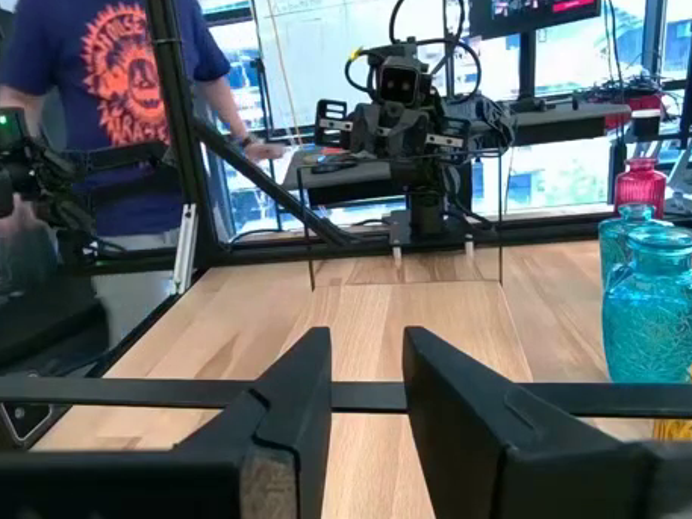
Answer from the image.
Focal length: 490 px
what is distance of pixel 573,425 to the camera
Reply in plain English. It's 6.3 cm away.
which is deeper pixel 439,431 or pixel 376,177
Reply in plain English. That's pixel 376,177.
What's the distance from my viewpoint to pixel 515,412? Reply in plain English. Depth: 6.6 cm.
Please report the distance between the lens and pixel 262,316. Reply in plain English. I'd estimate 59.3 cm.
